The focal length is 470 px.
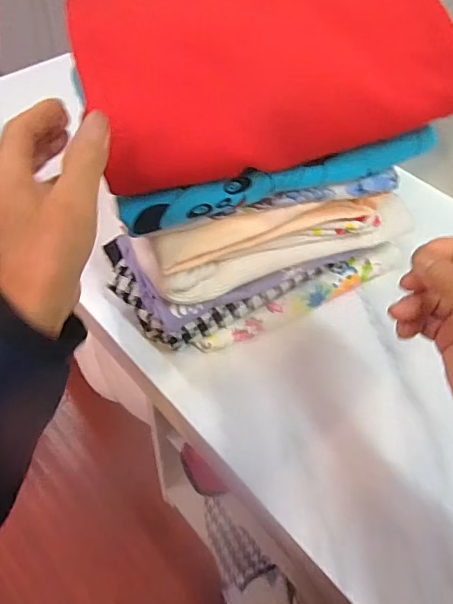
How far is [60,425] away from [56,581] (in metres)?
0.343

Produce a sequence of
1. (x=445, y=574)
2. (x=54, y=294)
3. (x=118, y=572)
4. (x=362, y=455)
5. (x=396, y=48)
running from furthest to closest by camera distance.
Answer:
1. (x=118, y=572)
2. (x=362, y=455)
3. (x=445, y=574)
4. (x=396, y=48)
5. (x=54, y=294)

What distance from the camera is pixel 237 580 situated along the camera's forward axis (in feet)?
2.556

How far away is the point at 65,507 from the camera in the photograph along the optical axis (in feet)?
3.598

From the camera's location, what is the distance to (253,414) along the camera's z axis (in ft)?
1.507

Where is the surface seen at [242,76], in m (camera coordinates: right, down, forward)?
(0.012, -0.166, 0.334)

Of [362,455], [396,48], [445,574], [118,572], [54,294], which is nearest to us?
[54,294]

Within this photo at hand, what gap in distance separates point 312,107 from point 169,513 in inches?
39.05

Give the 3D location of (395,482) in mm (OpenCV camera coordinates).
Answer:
(152, 162, 438)

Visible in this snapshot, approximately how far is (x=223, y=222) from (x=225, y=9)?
16.3 centimetres

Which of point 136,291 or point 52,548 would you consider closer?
point 136,291

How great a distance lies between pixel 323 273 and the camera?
52.7cm

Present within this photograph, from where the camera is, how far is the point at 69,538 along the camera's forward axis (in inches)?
41.50

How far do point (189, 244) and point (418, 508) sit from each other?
1.000 feet

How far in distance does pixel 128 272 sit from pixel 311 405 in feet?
0.762

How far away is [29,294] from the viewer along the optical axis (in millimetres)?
252

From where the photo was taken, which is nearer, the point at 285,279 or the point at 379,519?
the point at 379,519

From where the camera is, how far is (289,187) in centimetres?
37.5

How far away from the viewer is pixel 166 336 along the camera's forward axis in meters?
0.459

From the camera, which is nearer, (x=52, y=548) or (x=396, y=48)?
(x=396, y=48)

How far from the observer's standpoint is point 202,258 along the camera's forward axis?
40.1 centimetres

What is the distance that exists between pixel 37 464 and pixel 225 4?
110.9cm

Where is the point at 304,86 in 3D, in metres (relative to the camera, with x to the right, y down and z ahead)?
(0.057, -0.157, 0.332)
